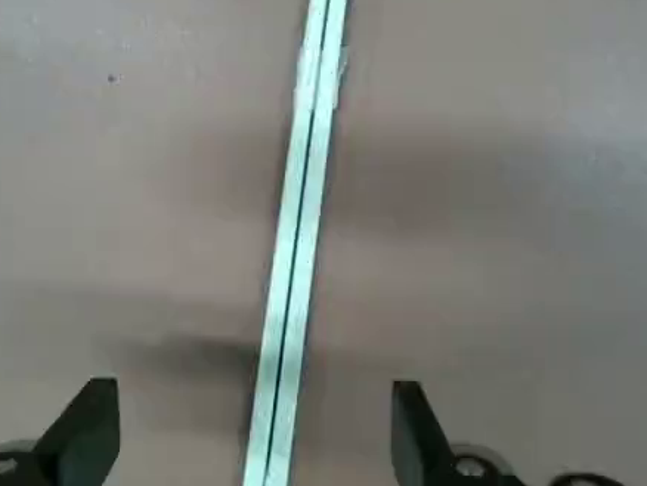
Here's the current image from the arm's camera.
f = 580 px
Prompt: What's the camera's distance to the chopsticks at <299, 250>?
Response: 7.4 in

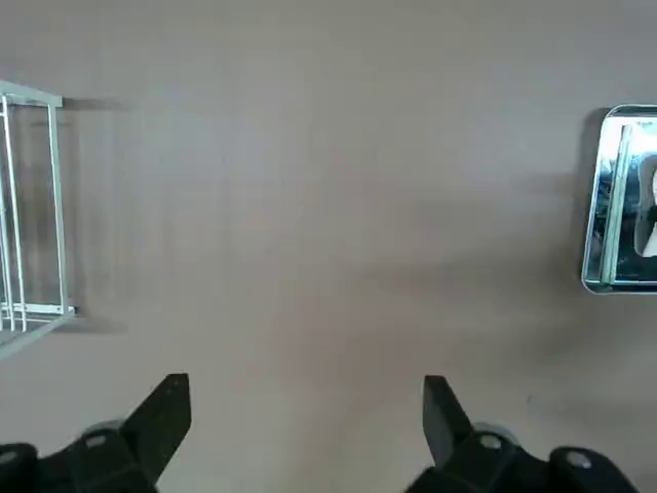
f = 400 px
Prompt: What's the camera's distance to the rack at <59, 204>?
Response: 22.2 in

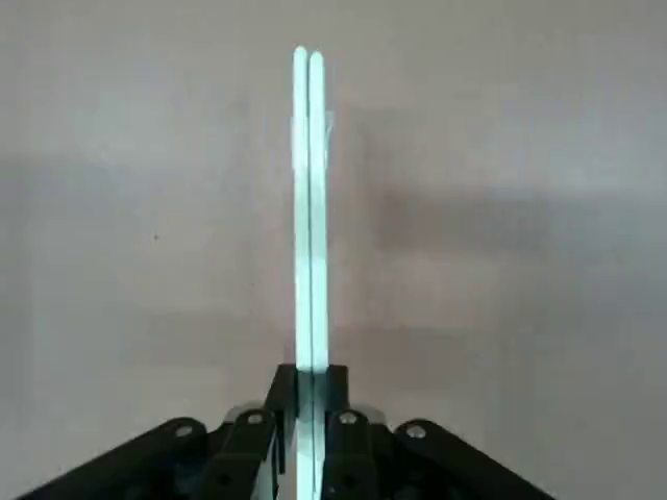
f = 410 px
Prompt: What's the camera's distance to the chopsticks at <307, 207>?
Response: 5.6 in

